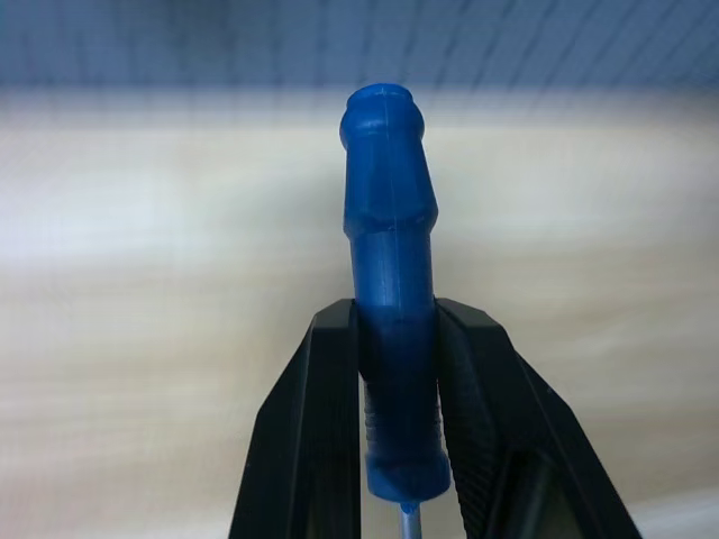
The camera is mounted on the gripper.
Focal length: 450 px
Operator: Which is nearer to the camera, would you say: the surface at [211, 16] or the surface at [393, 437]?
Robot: the surface at [393, 437]
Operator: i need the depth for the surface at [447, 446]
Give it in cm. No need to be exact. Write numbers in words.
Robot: eight centimetres
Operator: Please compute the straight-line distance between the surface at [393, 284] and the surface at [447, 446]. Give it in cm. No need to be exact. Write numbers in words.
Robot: three centimetres
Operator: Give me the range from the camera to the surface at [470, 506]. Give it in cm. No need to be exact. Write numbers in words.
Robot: seven centimetres
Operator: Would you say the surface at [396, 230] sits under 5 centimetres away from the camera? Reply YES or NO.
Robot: NO
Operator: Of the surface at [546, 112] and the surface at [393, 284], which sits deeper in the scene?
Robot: the surface at [546, 112]
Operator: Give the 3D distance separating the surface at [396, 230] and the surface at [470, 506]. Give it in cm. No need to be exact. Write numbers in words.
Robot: five centimetres
